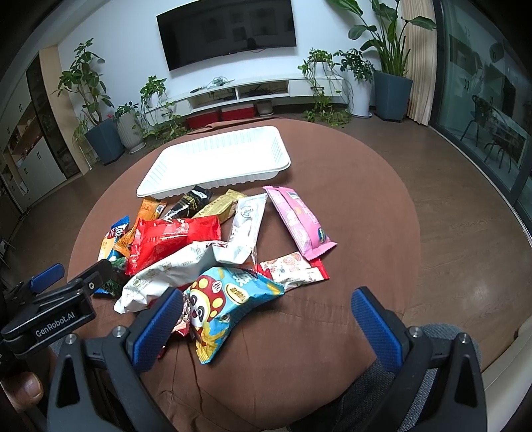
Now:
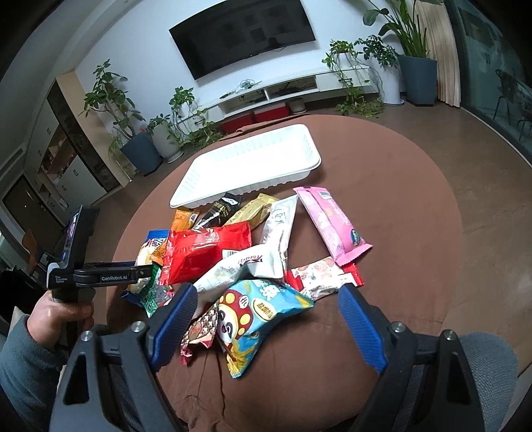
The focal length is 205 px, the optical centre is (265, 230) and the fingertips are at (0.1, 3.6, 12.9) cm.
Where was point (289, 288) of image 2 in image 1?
[261, 277]
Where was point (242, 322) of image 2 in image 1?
[214, 305]
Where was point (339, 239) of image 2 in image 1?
[307, 235]
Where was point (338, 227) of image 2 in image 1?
[306, 225]
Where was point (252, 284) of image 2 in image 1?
[226, 271]
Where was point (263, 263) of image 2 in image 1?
[232, 256]
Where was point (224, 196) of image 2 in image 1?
[193, 189]
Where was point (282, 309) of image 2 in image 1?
[254, 293]
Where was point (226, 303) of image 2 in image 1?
[199, 288]
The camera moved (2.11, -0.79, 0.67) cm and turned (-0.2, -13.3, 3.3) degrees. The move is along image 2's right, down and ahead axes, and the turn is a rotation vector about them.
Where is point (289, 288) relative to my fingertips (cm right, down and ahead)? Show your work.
Same point in image 1: (261, 277)
Lens distortion: small
Without the rotation = (261, 277) rotated by (0.2, 13.3, -3.3) degrees = (312, 276)
Shift in x = 312 - 289 = 23 px
Pixels from centre = 312 - 265 = 47 px
Depth = (focal length × move right - pixels from centre × move ahead) / shift = (205 × 2.11 - 47 × 0.67) / 23 = (432.55 - 31.49) / 23 = 401.06 / 23 = 17.4 cm
Right of the camera ≈ 2.1 cm
Down from the camera ≈ 5.2 cm
Offset = (right, down, depth) - fingertips = (2.1, 5.2, 17.4) - (0.1, 3.6, 12.9) = (2.0, 1.6, 4.5) cm
Between the fingers? no
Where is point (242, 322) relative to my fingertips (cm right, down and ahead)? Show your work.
Same point in image 1: (214, 305)
Lens distortion: small
Without the rotation = (214, 305) rotated by (0.2, 13.3, -3.3) degrees = (267, 304)
Shift in x = 267 - 242 = 25 px
Pixels from centre = 267 - 265 = 2 px
Depth = (focal length × move right - pixels from centre × move ahead) / shift = (205 × 2.11 - 2 × 0.67) / 25 = (432.55 - 1.34) / 25 = 431.21 / 25 = 17.2 cm
Right of the camera ≈ -2.1 cm
Down from the camera ≈ 8.4 cm
Offset = (right, down, depth) - fingertips = (-2.1, 8.4, 17.2) - (0.1, 3.6, 12.9) = (-2.2, 4.8, 4.3) cm
Between the fingers? no
